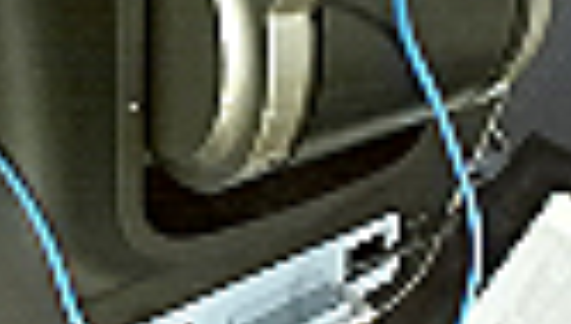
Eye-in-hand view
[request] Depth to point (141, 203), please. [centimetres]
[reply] 25.8
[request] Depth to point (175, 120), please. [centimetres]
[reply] 22.9
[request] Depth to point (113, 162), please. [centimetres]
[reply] 24.3
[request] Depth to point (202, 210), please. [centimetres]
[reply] 30.6
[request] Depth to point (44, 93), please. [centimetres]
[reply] 24.0
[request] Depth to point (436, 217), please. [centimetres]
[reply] 46.3
